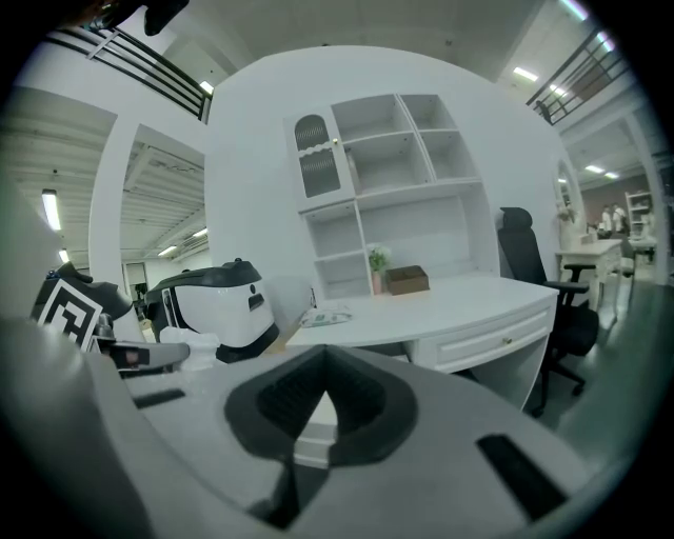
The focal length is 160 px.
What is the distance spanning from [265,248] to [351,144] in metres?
0.864

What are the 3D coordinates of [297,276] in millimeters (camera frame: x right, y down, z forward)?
(-237, 48, 1072)

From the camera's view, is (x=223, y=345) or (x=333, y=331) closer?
(x=333, y=331)

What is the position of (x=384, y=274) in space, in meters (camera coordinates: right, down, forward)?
(0.305, 0.028, 0.894)

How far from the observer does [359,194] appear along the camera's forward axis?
73.0 cm

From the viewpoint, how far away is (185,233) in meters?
2.965

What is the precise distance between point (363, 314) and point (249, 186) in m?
1.223

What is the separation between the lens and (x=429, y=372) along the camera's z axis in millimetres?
63

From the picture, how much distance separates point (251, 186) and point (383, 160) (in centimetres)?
97.7

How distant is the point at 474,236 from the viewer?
2.493 feet

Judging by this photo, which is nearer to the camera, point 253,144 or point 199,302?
point 199,302

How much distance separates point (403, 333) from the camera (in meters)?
0.396

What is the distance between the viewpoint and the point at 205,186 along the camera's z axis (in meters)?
1.174

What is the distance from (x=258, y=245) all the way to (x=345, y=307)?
33.40 inches

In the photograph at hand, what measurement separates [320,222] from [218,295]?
70.0 cm

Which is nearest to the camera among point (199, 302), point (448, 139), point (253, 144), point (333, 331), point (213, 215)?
point (333, 331)

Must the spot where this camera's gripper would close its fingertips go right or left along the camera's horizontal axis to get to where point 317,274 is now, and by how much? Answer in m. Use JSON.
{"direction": "left", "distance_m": 0.069}

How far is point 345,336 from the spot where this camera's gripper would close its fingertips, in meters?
0.380

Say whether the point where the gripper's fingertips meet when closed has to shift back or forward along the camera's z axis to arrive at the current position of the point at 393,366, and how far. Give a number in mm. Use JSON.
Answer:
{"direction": "back", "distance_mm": 34}

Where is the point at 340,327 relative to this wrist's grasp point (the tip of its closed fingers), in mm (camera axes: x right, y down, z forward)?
(36, 146, 414)

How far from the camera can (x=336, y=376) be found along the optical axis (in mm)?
89

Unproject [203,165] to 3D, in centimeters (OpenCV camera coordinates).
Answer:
(-140.7, -113.8, 127.5)

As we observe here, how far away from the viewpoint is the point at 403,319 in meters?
0.476

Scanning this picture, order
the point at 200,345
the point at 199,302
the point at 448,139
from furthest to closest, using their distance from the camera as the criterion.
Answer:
the point at 448,139
the point at 199,302
the point at 200,345

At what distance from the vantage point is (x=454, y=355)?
357 mm

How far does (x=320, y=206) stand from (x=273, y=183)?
0.569 meters

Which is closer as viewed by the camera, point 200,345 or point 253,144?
point 200,345
